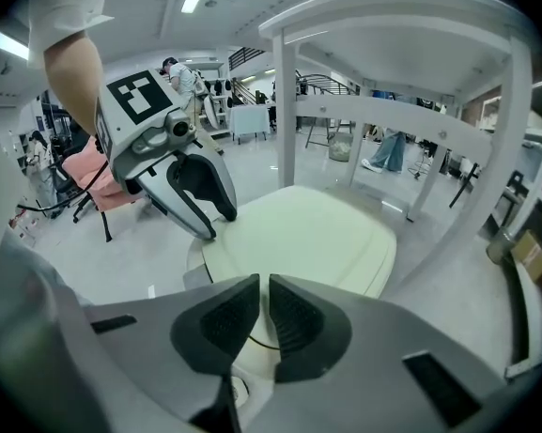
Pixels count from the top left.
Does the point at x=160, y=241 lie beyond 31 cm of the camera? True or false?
True

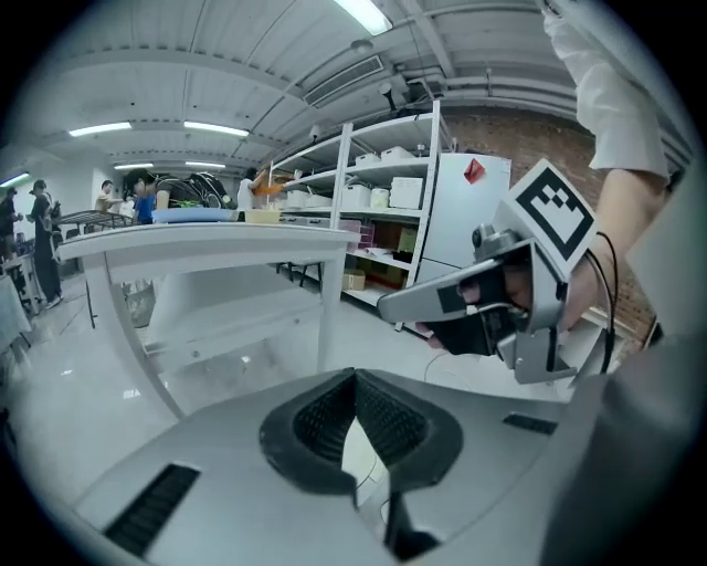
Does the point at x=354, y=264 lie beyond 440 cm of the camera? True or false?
False

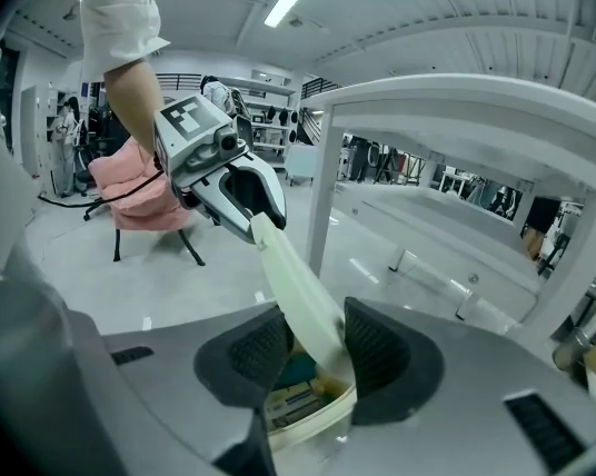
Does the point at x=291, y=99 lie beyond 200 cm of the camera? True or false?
True

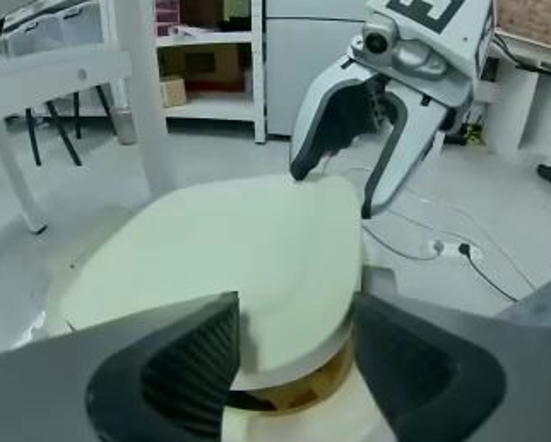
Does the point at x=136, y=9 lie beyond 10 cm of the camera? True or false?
True

